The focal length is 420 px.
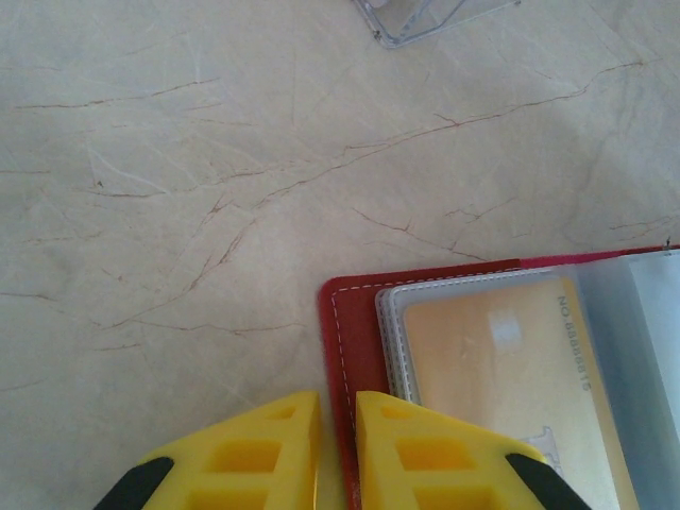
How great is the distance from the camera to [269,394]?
9.4 centimetres

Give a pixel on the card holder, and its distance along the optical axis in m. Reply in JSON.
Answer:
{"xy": [351, 352], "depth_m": 0.101}

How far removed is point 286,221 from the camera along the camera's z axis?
0.103 metres

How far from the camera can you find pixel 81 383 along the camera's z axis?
0.083 meters

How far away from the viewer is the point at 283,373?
96 millimetres

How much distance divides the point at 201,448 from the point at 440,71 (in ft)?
0.397

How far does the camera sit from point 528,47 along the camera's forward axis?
14.4 cm

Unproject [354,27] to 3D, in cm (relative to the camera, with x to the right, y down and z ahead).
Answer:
(0.6, -6.8, 12.2)

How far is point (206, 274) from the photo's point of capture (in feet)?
0.311

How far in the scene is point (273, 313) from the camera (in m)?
0.098

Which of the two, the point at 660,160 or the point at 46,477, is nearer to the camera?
the point at 46,477

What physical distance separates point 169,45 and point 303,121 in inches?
1.49

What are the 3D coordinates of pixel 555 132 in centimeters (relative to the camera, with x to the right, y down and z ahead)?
(7.5, -4.2, 14.0)

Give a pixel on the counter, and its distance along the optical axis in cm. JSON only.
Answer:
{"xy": [214, 159], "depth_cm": 10.1}

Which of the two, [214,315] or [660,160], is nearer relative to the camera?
[214,315]

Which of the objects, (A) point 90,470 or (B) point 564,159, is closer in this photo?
(A) point 90,470

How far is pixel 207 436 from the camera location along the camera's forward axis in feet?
0.229

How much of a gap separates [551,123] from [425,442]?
0.119m
